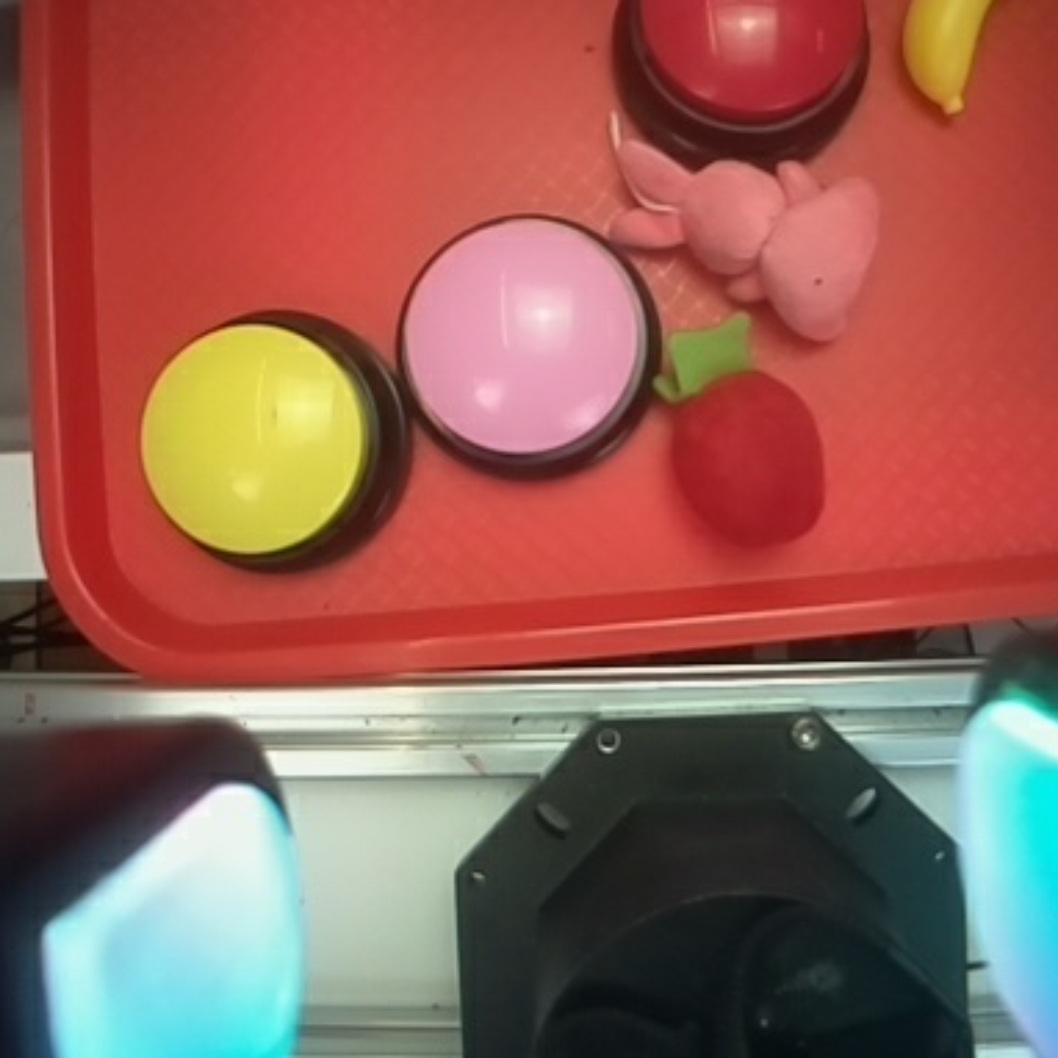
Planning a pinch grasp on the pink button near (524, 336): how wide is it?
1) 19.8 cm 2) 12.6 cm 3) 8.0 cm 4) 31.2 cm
3
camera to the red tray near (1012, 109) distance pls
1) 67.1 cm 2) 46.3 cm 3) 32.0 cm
3
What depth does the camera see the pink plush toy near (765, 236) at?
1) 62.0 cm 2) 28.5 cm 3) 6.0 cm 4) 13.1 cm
2
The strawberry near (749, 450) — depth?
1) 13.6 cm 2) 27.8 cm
2
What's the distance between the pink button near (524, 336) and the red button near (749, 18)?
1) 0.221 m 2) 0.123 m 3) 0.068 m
2
